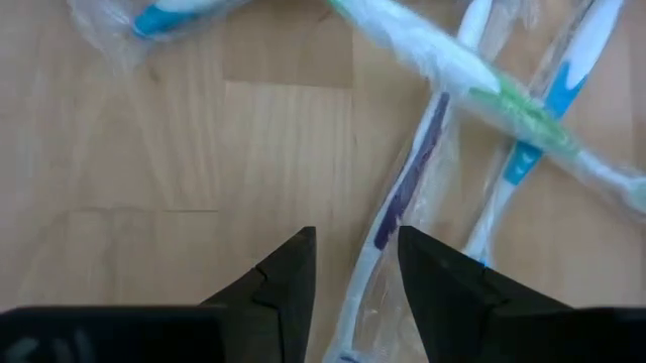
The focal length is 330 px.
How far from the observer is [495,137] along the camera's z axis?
13.8 cm

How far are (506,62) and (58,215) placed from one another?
7.07 inches

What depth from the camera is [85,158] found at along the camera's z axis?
103 millimetres

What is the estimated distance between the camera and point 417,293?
0.289 ft

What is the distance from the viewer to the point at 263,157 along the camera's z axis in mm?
116

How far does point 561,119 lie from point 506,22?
0.05 m

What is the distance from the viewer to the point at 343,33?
127 mm

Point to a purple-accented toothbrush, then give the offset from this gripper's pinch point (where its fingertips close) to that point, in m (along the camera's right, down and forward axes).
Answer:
(404, 203), offset (0.020, -0.011, 0.017)

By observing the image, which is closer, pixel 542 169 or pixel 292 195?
pixel 292 195

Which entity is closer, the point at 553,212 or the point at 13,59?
the point at 13,59

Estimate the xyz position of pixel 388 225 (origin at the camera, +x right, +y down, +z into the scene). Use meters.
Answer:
(0.024, 0.016, 0.124)

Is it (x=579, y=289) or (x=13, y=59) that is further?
(x=579, y=289)

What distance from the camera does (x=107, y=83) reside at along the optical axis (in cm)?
10.7

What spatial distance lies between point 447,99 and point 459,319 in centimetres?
8.9

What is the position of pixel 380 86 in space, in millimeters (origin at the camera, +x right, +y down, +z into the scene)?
(21, -38, 128)

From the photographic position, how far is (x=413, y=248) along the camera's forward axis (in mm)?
90

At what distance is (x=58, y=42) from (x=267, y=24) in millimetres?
68

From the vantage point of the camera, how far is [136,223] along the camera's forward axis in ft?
0.34
